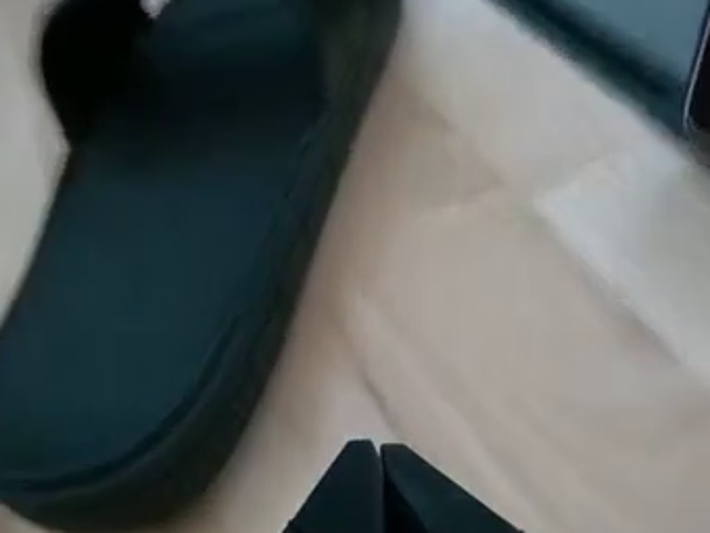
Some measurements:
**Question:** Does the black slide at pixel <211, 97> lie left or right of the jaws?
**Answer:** Left.

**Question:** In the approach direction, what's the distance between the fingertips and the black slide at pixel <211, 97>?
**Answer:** Approx. 15.2 centimeters.

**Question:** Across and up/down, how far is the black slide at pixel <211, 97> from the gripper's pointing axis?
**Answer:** Left by 4.7 centimeters / up by 5.7 centimeters.

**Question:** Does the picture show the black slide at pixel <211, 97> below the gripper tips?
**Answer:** No.

